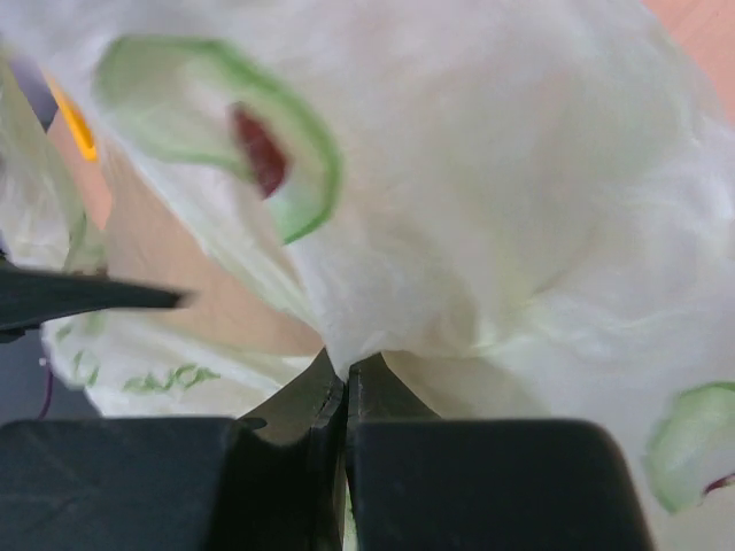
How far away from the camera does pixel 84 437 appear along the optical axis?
3.4cm

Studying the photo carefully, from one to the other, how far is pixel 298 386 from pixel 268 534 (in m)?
0.052

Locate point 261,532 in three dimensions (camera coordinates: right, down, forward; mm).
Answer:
(-10, 24, 42)

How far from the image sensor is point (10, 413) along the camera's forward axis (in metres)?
0.597

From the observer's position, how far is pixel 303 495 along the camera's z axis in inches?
2.21

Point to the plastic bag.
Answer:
(517, 207)

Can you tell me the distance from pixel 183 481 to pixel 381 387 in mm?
67

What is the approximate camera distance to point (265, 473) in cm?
4.3

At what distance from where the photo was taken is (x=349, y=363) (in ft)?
0.369

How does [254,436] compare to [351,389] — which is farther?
[351,389]

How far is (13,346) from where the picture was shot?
0.604 metres

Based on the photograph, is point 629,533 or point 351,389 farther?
point 351,389

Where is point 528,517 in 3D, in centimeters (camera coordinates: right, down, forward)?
(1.1, 1.6, 3.0)

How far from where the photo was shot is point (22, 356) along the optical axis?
591 mm

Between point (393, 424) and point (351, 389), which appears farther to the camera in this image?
point (351, 389)

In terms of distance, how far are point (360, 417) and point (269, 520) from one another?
35 mm

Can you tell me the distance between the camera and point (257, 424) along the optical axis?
75mm
